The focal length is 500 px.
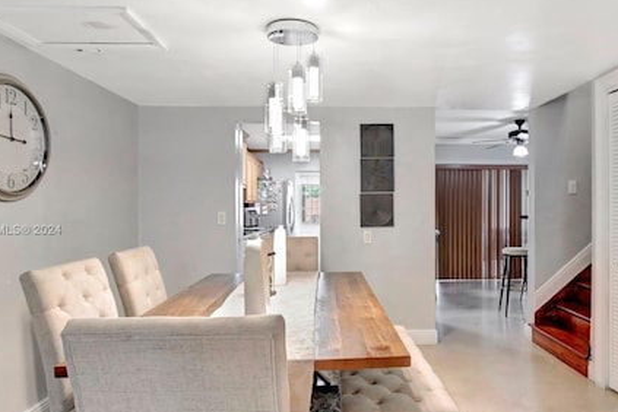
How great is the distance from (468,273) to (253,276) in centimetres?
673

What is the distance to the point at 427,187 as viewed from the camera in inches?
176

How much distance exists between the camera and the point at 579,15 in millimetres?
2289

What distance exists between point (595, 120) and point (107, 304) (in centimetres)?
318

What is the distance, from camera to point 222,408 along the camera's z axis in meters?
1.17

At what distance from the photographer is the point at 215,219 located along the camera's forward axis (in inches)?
175

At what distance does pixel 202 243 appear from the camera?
14.5 ft

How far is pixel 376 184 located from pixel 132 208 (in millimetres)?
2100

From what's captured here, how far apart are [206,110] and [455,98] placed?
83.4 inches

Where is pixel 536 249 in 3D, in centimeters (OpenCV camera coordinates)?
(211, 40, 449)

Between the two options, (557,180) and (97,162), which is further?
(557,180)

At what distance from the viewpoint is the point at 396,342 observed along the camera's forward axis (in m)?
1.77

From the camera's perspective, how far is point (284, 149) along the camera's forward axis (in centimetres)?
275

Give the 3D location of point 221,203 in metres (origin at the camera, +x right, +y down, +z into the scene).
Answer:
(-0.76, -0.01, 4.44)

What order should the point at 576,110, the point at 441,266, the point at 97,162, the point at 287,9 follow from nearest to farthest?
the point at 287,9 → the point at 97,162 → the point at 576,110 → the point at 441,266

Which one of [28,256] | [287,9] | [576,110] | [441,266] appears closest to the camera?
[287,9]

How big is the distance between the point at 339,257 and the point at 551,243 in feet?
6.44

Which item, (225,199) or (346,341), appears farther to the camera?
(225,199)

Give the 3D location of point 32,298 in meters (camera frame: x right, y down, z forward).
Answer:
(-1.00, 0.34, 1.89)

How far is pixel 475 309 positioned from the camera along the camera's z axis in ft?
19.1

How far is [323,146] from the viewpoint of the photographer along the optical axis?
4506 mm

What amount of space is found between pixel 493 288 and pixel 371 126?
3.99 meters

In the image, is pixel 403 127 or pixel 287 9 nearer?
pixel 287 9
